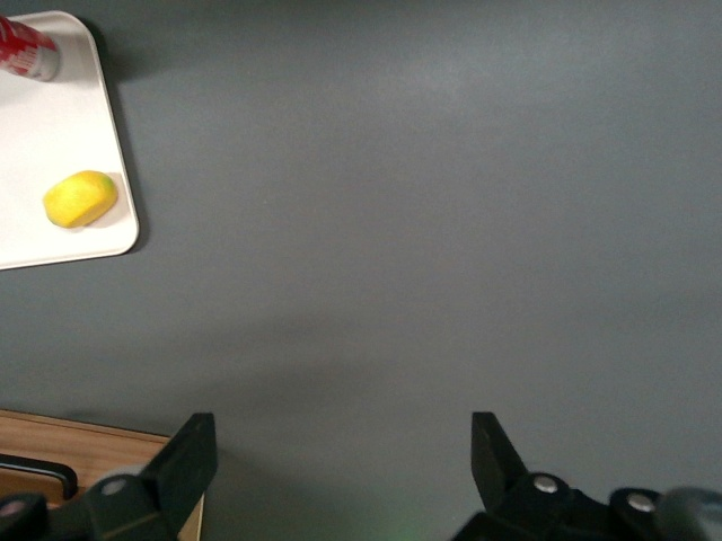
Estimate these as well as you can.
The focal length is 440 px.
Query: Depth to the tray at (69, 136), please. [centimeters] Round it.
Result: 48 cm or so.
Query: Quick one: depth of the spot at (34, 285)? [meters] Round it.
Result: I'd say 0.52 m.
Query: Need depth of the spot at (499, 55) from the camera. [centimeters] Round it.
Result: Close to 47 cm.
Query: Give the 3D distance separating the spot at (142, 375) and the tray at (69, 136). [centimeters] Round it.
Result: My estimate is 30 cm.
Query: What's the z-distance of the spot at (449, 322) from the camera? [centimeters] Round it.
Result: It's 54 cm away.
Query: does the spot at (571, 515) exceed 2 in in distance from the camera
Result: yes
